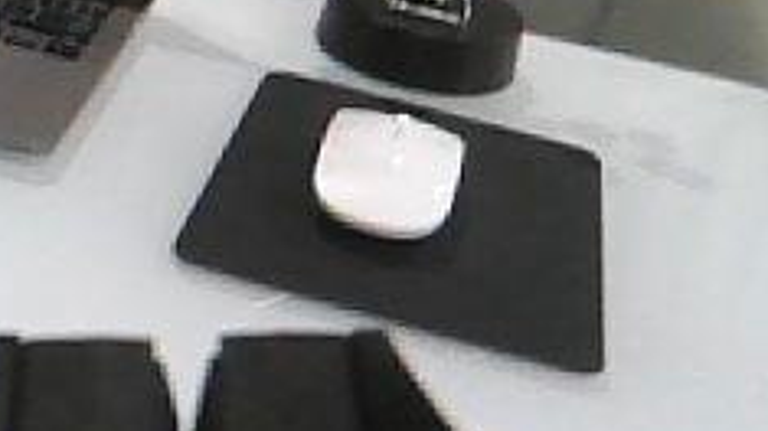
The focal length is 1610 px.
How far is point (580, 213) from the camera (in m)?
0.700
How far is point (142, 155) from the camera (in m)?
0.685
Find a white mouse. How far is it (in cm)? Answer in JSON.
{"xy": [384, 164], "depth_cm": 66.0}
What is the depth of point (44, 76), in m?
0.716
